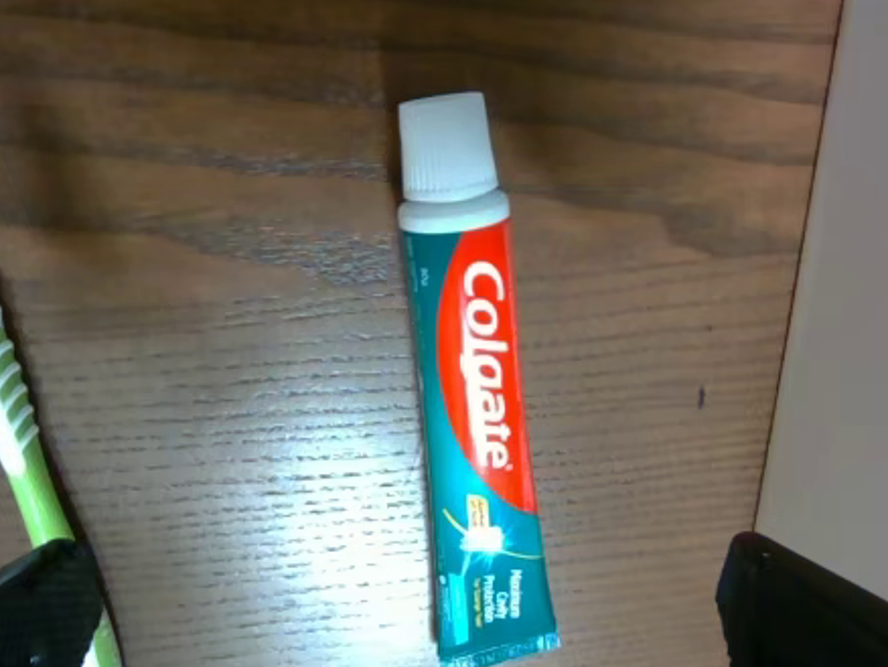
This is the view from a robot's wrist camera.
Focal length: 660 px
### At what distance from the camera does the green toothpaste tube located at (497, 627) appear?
170 mm

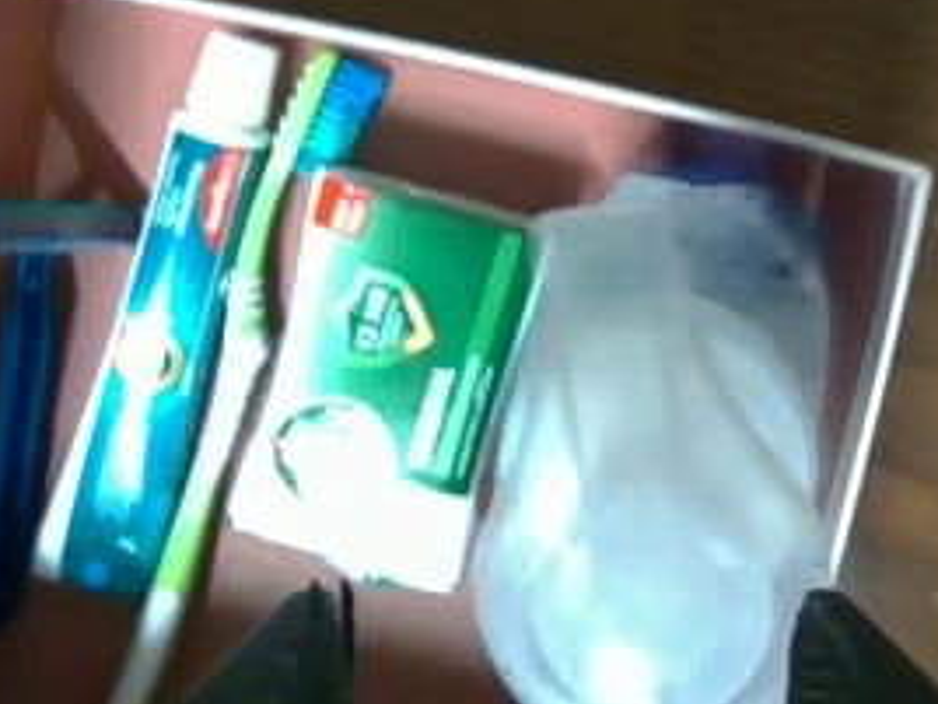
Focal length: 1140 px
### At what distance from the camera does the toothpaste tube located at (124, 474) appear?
272 mm

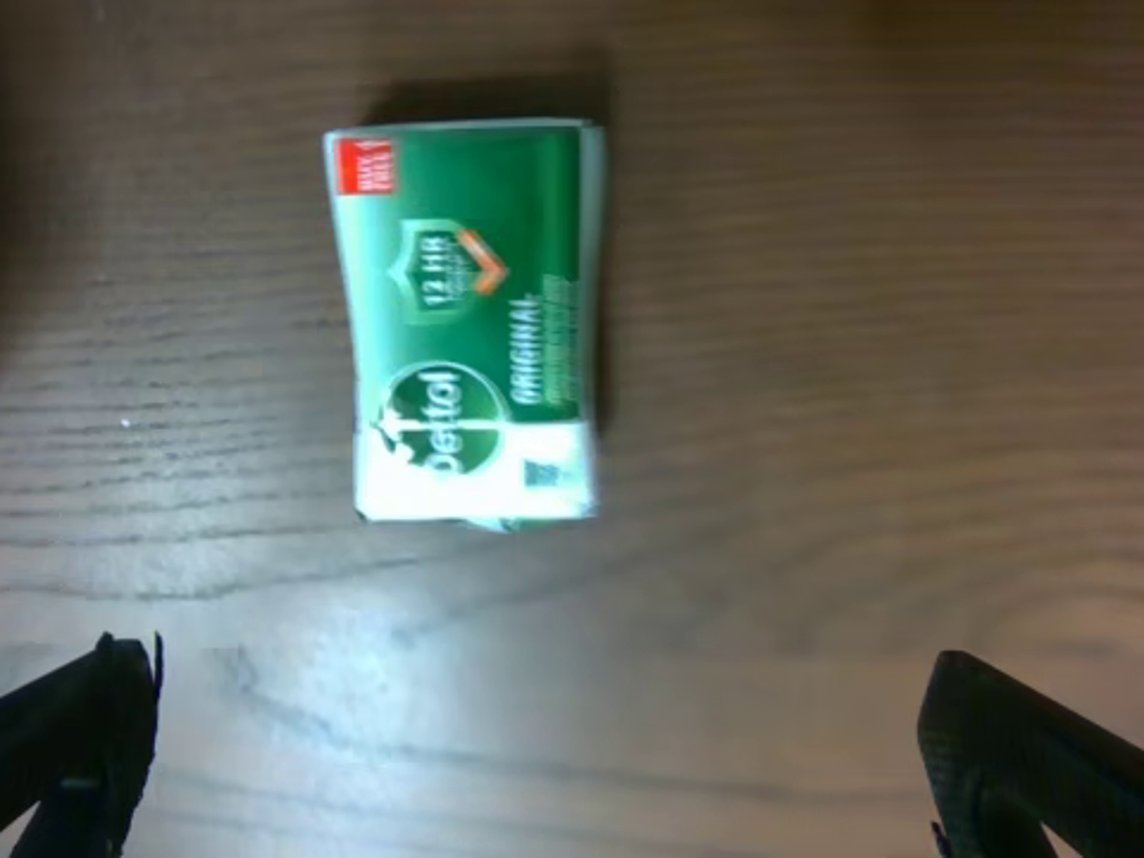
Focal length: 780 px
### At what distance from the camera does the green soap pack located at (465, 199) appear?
154 mm

